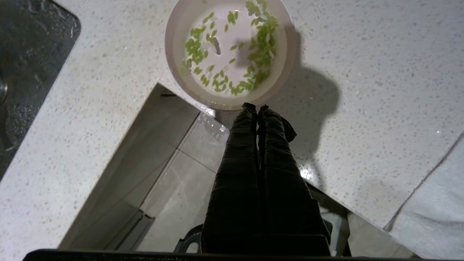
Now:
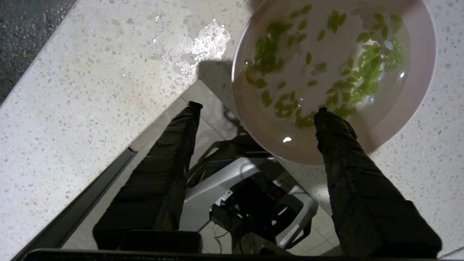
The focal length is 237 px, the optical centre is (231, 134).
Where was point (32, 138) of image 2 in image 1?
[46, 158]
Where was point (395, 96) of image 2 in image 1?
[285, 49]
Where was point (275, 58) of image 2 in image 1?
[201, 51]
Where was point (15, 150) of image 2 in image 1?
[34, 172]
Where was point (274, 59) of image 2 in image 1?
[200, 52]
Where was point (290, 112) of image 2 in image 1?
[225, 86]
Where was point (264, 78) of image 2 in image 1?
[198, 66]
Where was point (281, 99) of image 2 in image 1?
[215, 78]
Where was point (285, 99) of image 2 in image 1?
[218, 77]
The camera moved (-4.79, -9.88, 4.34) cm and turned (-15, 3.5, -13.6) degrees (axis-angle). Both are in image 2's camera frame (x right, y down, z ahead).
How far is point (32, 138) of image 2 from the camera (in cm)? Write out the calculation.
Same point in image 1: (46, 158)
Lens distortion: small
Without the rotation = (46, 158) rotated by (15, -3.5, 13.6) degrees = (22, 45)
Parallax in y = 45 - 138 = -93 px
Pixels from centre = 45 - 134 = -89 px
Depth = (focal length * move down - pixels from centre * move ahead) / parallax = (237 * (-9.88) - (-89) * 4.34) / (-93) = (-2341.56 - (-386.26)) / (-93) = -1955.3 / (-93) = 21.0 cm
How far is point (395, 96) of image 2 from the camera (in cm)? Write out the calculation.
Same point in image 1: (285, 49)
Lens distortion: small
Without the rotation = (285, 49) rotated by (15, -3.5, 13.6) degrees = (305, -11)
Parallax in y = -11 - 96 = -107 px
Pixels from centre = -11 - 134 = -145 px
Depth = (focal length * move down - pixels from centre * move ahead) / parallax = (237 * (-9.88) - (-145) * 4.34) / (-107) = (-2341.56 - (-629.3)) / (-107) = -1712.26 / (-107) = 16.0 cm
